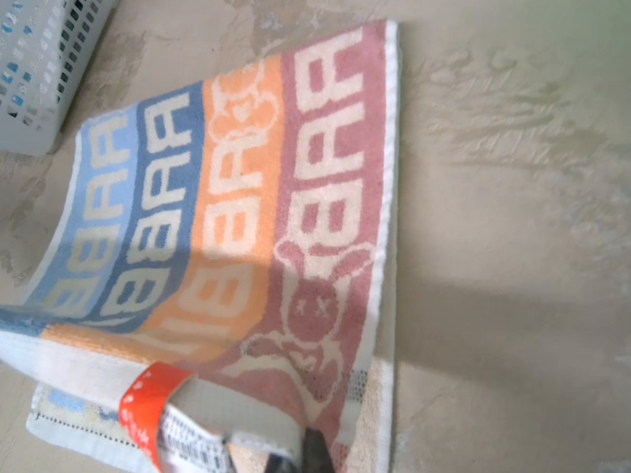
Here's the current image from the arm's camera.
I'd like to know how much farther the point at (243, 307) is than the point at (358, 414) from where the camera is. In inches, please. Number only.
1.2

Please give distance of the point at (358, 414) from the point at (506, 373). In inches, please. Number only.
2.5

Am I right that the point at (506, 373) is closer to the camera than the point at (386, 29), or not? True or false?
true

